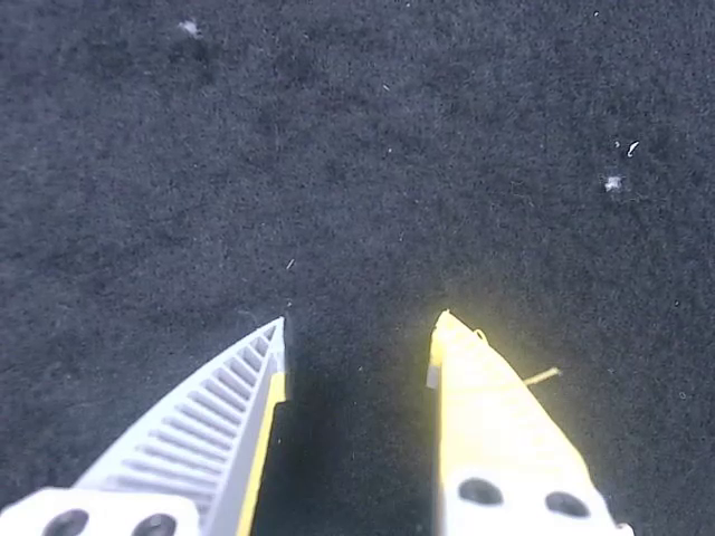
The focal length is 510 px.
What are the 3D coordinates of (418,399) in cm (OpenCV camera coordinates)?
(2.3, 4.3, 15.9)

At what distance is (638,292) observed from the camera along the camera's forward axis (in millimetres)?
191

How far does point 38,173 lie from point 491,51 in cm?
14.4

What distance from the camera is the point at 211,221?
14.1 centimetres

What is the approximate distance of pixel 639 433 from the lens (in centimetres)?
18.7

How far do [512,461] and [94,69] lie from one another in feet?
0.442

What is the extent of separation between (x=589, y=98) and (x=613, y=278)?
0.218 ft

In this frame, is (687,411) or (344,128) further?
(687,411)

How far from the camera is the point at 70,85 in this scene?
0.435 ft

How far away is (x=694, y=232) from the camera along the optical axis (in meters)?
0.201

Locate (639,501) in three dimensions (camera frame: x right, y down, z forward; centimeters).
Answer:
(10.7, 8.8, 18.5)

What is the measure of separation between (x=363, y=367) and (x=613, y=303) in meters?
0.100

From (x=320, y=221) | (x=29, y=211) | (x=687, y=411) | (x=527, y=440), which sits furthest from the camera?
(x=687, y=411)

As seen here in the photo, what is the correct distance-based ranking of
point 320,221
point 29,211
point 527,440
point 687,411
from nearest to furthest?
point 527,440 → point 29,211 → point 320,221 → point 687,411

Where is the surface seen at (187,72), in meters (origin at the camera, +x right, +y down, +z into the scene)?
(-0.044, -0.052, 0.141)

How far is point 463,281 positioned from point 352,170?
0.051m

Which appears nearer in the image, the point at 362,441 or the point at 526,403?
the point at 526,403

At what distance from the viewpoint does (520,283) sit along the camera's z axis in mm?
173

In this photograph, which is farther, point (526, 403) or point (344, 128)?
point (344, 128)

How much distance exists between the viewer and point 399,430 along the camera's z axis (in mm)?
156

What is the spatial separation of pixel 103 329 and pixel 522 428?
10.3cm

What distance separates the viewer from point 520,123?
17.7cm

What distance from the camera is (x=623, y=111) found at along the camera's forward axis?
0.630 feet
